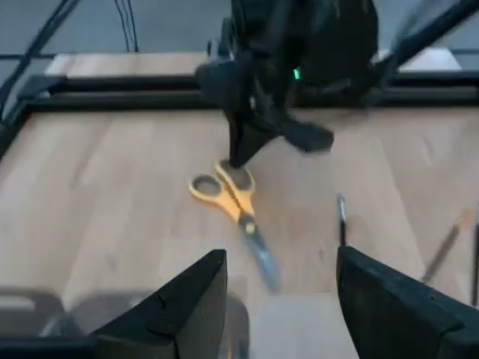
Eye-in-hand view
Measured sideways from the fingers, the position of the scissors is 4cm to the left.
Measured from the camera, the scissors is 44cm away.
